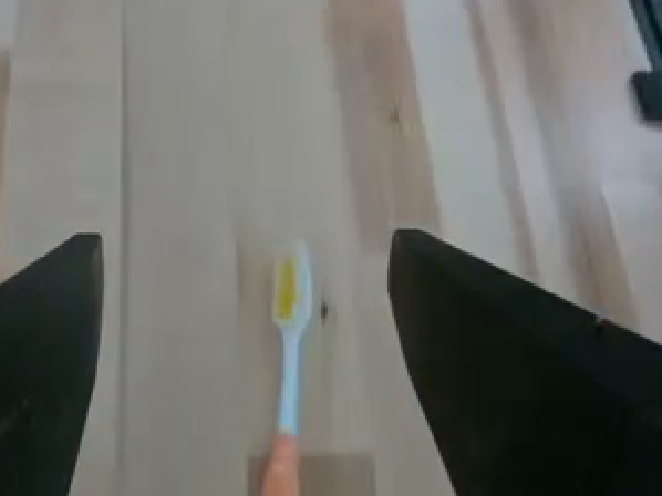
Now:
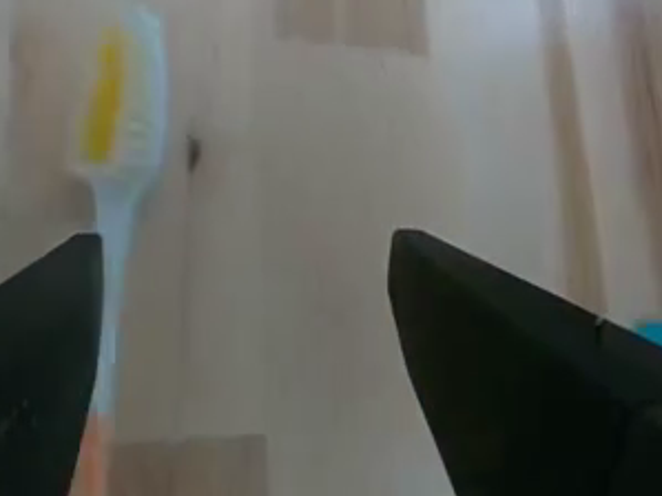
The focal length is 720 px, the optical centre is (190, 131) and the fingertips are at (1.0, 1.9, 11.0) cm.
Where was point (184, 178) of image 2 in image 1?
[321, 324]
